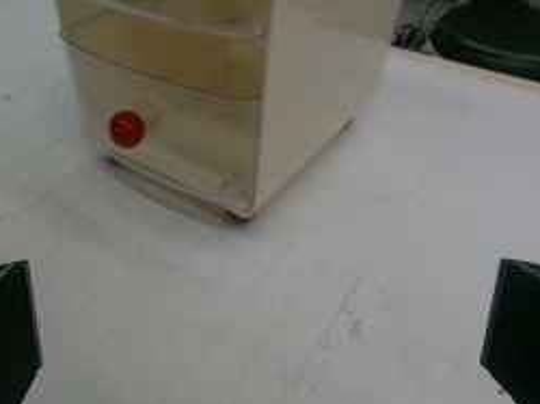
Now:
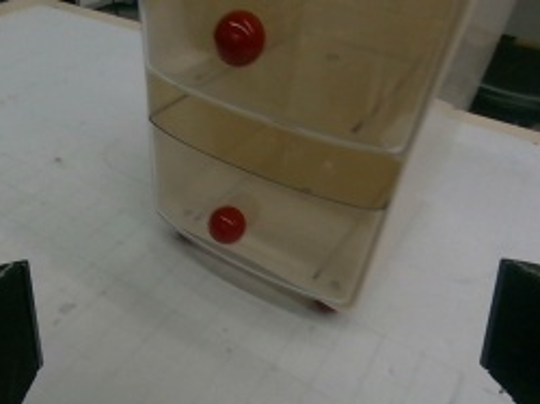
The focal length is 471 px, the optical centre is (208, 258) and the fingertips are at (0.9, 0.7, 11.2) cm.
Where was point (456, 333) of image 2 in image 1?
[363, 242]
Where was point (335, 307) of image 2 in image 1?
[240, 214]
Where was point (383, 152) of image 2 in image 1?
[250, 38]
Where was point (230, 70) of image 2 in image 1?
out of view
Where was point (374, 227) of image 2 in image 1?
[255, 118]
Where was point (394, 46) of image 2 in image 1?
out of view
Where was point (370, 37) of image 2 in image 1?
out of view
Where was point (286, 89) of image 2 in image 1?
out of view
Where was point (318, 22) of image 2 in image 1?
out of view
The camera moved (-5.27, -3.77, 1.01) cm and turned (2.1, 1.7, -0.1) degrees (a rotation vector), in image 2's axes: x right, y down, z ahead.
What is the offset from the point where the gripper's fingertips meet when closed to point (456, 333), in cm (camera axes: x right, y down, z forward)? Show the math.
Same point in image 1: (363, 242)
Lens distortion: small
With the camera's turn undone = (363, 242) rotated by (-2.1, -1.7, 0.1) degrees = (348, 260)
Disparity in x = 348 − 456 = -108 px
Pixels from centre = 348 − 208 = 140 px
Depth = (focal length × move right − pixels from centre × move ahead) / disparity = (471 × (-5.27) − 140 × 1.01) / (-108) = (-2482.17 − 141.4) / (-108) = -2623.57 / (-108) = 24.3 cm
Right of the camera = (x − centre x) × depth / focal length = (456 − 208) × 24.3 / 471 = 12.8 cm
Down from the camera = (y − centre y) × depth / focal length = (333 − 258) × 24.3 / 471 = 3.9 cm
Offset = (right, down, depth) − fingertips = (12.8, 3.9, 24.3) − (0.9, 0.7, 11.2) = (11.9, 3.2, 13.1) cm
Between the fingers? no
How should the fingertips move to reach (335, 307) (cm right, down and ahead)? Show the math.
Same point in image 1: (240, 214)
Lens distortion: small
With the camera's turn undone = (240, 214) rotated by (-2.1, -1.7, 0.1) degrees = (226, 231)
Disparity in x = 226 − 335 = -109 px
Pixels from centre = 226 − 208 = 18 px
Depth = (focal length × move right − pixels from centre × move ahead) / disparity = (471 × (-5.27) − 18 × 1.01) / (-109) = (-2482.17 − 18.18) / (-109) = -2500.35 / (-109) = 22.9 cm
Right of the camera = (x − centre x) × depth / focal length = (335 − 208) × 22.9 / 471 = 6.2 cm
Down from the camera = (y − centre y) × depth / focal length = (307 − 258) × 22.9 / 471 = 2.4 cm
Offset = (right, down, depth) − fingertips = (6.2, 2.4, 22.9) − (0.9, 0.7, 11.2) = (5.3, 1.7, 11.7) cm
Between the fingers? no
